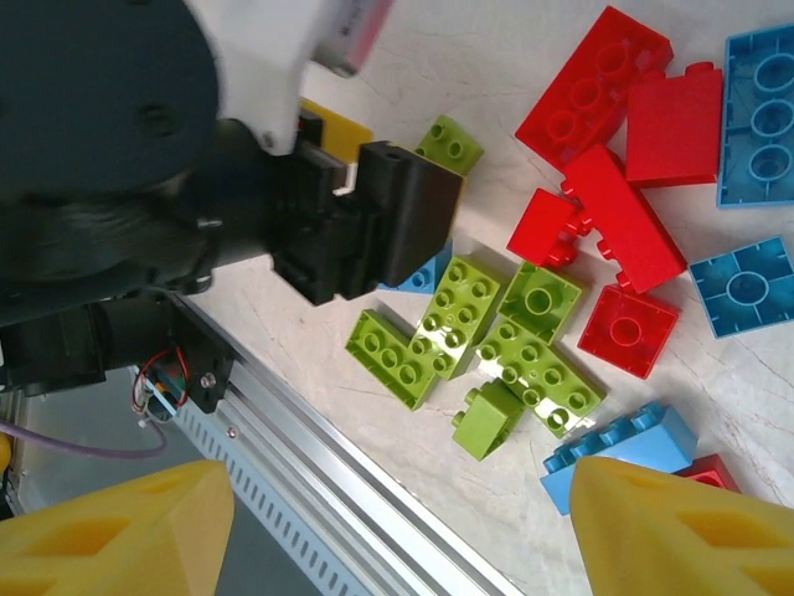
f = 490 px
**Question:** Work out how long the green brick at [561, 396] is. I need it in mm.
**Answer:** Approximately 62 millimetres

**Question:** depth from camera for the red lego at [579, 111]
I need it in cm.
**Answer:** Approximately 21.7 centimetres

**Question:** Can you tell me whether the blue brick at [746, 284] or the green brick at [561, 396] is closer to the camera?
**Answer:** The blue brick

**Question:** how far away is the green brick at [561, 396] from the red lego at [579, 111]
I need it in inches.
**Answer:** Approximately 5.3 inches

